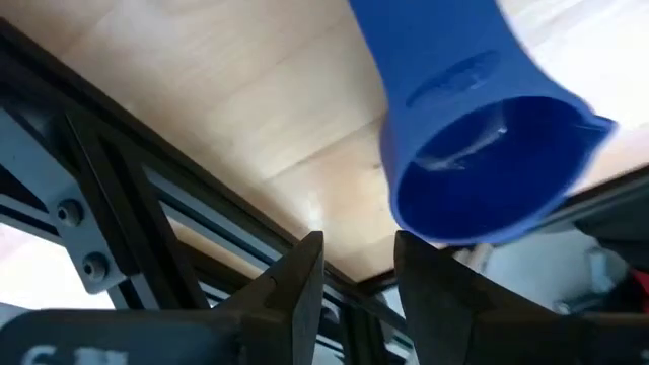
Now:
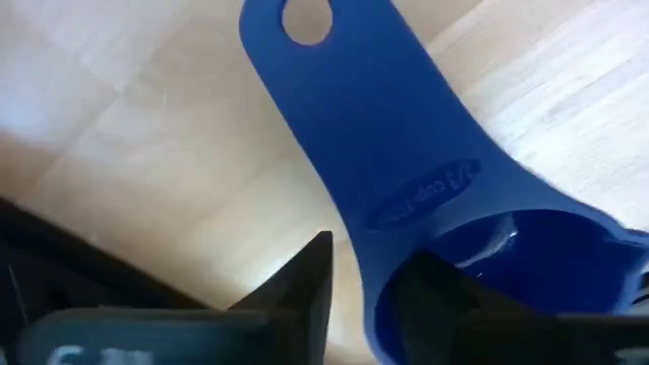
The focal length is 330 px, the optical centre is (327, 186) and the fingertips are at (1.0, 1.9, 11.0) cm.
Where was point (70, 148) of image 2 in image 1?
[118, 6]
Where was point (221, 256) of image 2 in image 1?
[244, 135]
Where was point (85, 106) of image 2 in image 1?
out of view
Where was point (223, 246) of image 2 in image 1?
[246, 126]
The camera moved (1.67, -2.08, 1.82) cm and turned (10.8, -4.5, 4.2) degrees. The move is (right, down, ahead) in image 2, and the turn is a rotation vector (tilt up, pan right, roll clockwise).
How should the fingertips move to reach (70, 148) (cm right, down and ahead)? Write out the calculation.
In image 1: (118, 6)
Lens distortion: small
Without the rotation = (118, 6) rotated by (-10.8, 4.5, -4.2) degrees = (157, 98)
Disparity in x = 157 − 70 = 87 px
Pixels from centre = 157 − 327 = -170 px
Depth = (focal length × move right − pixels from centre × move ahead) / disparity = (330 × 1.67 − (-170) × 1.82) / 87 = (551.1 − (-309.4)) / 87 = 860.5 / 87 = 9.9 cm
Right of the camera = (x − centre x) × depth / focal length = (70 − 327) × 9.9 / 330 = -7.7 cm
Down from the camera = (y − centre y) × depth / focal length = (148 − 186) × 9.9 / 330 = -1.1 cm
Offset = (right, down, depth) − fingertips = (-7.7, -1.1, 9.9) − (1.0, 1.9, 11.0) = (-8.7, -3.0, -1.1) cm
Would closing now pinch that exact spot? no
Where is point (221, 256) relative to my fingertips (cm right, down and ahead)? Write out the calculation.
In image 1: (244, 135)
Lens distortion: small
Without the rotation = (244, 135) rotated by (-10.8, 4.5, -4.2) degrees = (271, 203)
Disparity in y = 203 − 256 = -53 px
Pixels from centre = 203 − 186 = 17 px
Depth = (focal length × move down − pixels from centre × move ahead) / disparity = (330 × (-2.08) − 17 × 1.82) / (-53) = (-686.4 − 30.94) / (-53) = -717.34 / (-53) = 13.5 cm
Right of the camera = (x − centre x) × depth / focal length = (221 − 327) × 13.5 / 330 = -4.3 cm
Down from the camera = (y − centre y) × depth / focal length = (256 − 186) × 13.5 / 330 = 2.9 cm
Offset = (right, down, depth) − fingertips = (-4.3, 2.9, 13.5) − (1.0, 1.9, 11.0) = (-5.3, 1.0, 2.5) cm
Would closing now pinch that exact spot? no
